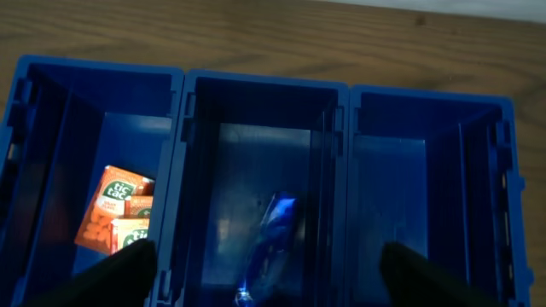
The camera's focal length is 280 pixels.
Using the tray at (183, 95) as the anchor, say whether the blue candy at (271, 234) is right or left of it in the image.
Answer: Right
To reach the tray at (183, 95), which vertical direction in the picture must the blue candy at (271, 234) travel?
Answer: Up
